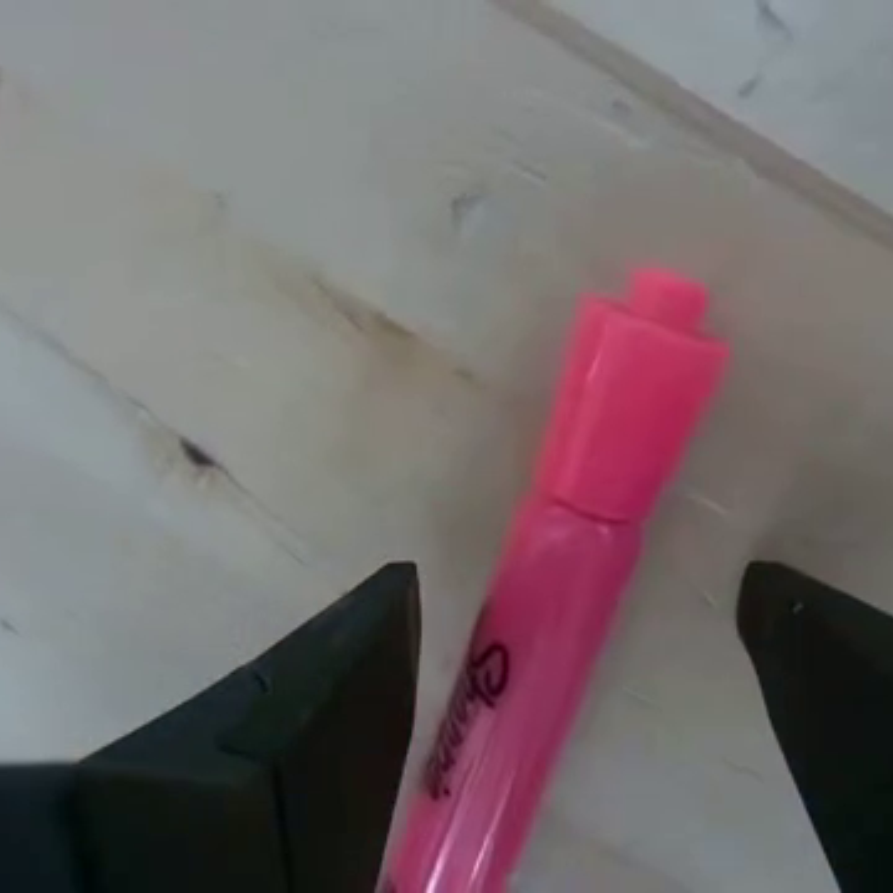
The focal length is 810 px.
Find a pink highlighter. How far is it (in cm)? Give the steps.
Pixel: (641, 375)
Edges: (496, 571), (614, 612)
Size in pixels = sqrt((614 - 496)**2 + (612 - 571)**2) = 125 px
True size ~ 1.5 cm
Distance = focal length * true size / size in pixels = 810 * 1.5 / 125 = 9.7 cm
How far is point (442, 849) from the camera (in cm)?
10.7
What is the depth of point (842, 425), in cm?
10.1
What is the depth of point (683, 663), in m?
0.112
